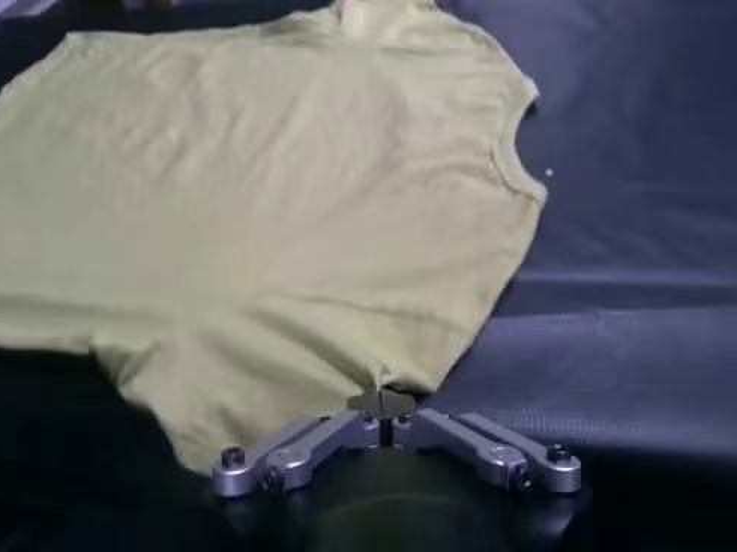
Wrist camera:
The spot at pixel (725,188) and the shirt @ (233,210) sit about 35 cm from each other.
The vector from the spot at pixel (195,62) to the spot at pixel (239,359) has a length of 42 cm.
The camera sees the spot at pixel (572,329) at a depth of 29 cm.
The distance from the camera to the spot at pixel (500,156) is 39 cm.
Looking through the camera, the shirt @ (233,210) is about 39 cm away.
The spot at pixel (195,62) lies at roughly 57 cm from the camera.
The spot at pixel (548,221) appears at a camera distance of 34 cm.
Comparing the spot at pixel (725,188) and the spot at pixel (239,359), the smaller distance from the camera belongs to the spot at pixel (239,359).
